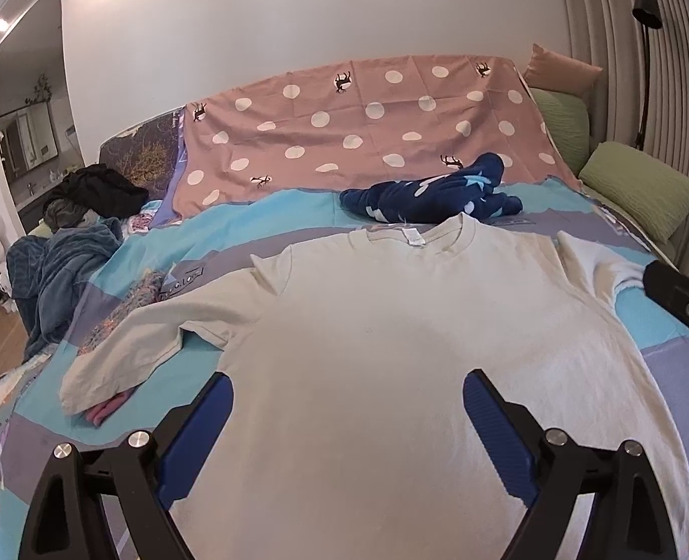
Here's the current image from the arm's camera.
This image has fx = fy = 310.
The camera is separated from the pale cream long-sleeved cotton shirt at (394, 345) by 291 mm.
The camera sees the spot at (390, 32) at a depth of 989 mm.
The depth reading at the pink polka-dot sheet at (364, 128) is 1001 mm.
